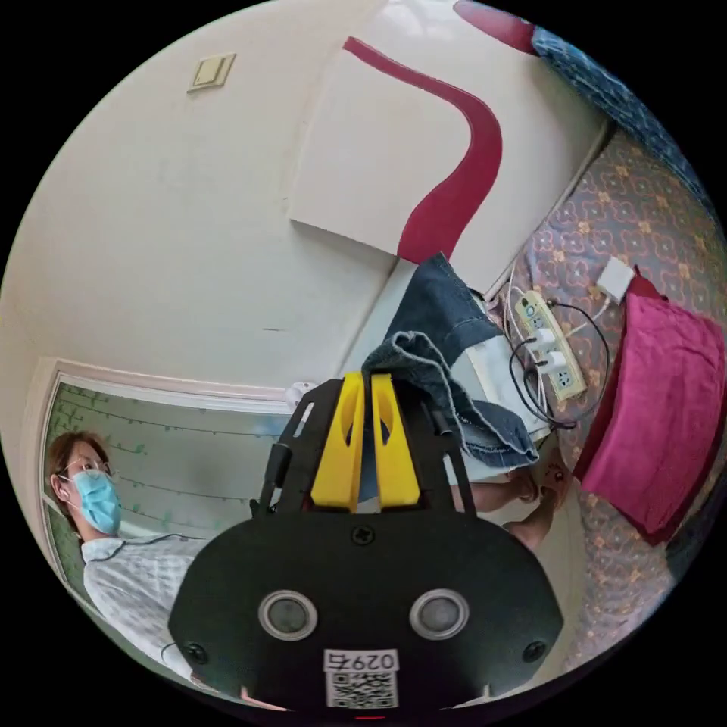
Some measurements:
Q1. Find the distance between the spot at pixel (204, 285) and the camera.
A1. 0.578 metres

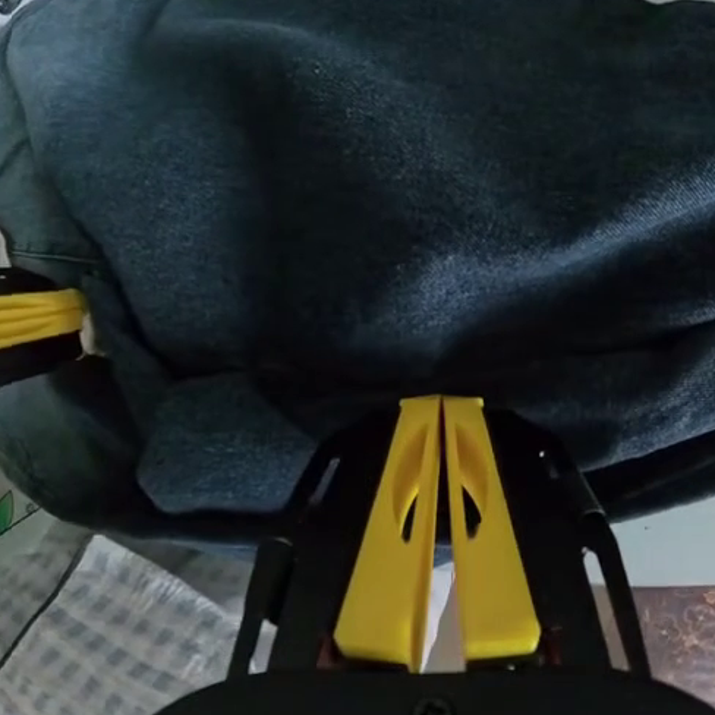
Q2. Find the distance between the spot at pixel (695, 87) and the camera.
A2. 0.077 metres

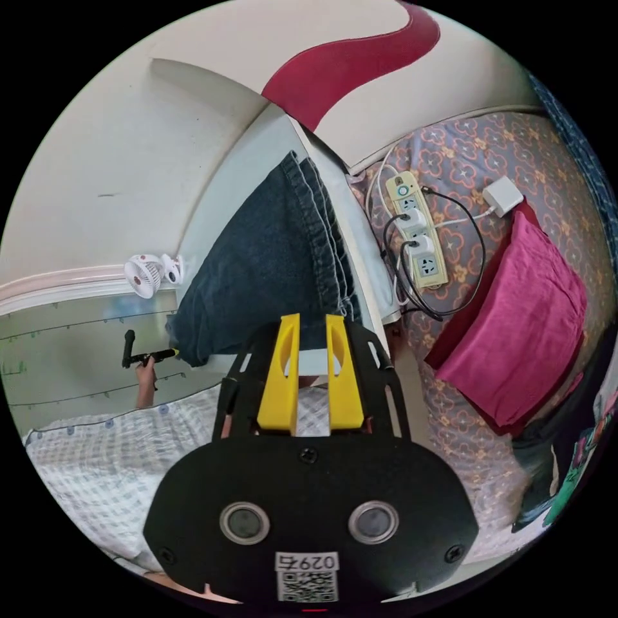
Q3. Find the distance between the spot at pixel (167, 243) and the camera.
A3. 0.690 metres

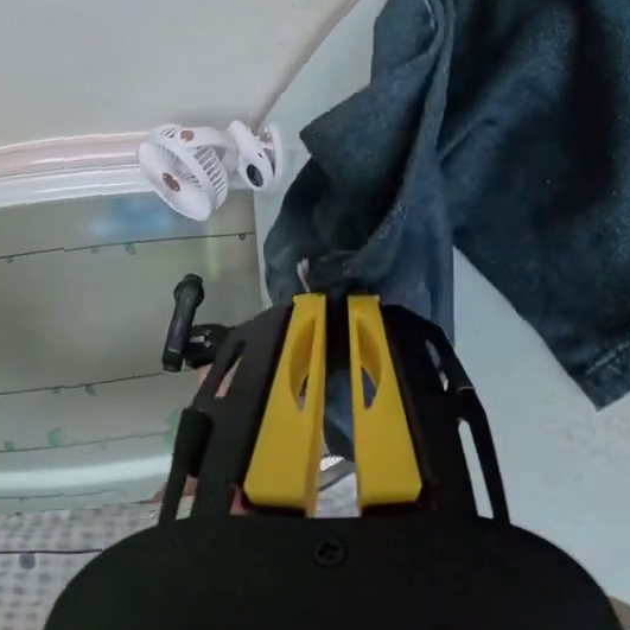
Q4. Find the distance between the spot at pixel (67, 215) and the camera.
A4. 0.695 metres

